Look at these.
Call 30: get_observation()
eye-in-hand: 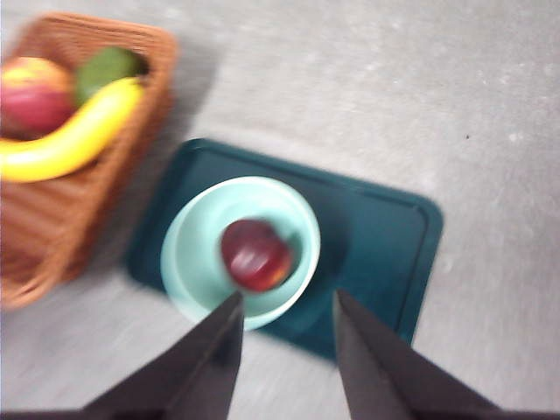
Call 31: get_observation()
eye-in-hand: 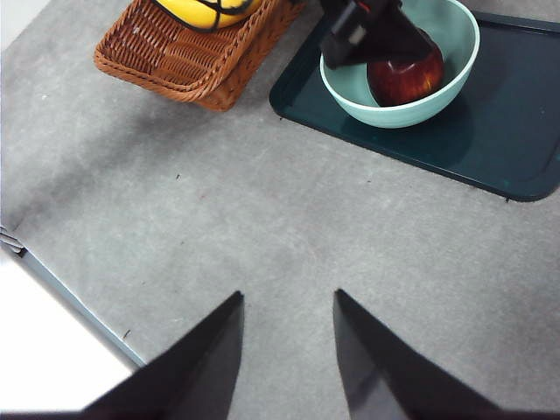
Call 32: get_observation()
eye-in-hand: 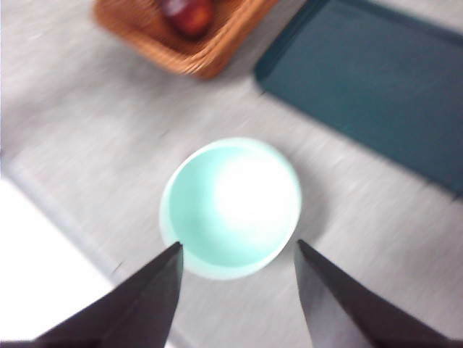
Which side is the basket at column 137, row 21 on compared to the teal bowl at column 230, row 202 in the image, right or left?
left
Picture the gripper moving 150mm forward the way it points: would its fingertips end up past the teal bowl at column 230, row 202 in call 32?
no
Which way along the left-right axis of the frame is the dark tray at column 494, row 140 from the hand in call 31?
right
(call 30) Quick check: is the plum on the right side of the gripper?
no
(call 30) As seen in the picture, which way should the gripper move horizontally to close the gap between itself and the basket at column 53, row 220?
left
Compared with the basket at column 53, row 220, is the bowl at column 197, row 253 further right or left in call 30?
right
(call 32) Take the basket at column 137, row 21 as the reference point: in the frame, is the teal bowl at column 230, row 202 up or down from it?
down
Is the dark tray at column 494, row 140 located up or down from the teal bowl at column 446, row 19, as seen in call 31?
down
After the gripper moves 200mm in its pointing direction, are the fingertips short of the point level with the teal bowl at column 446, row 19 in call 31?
yes
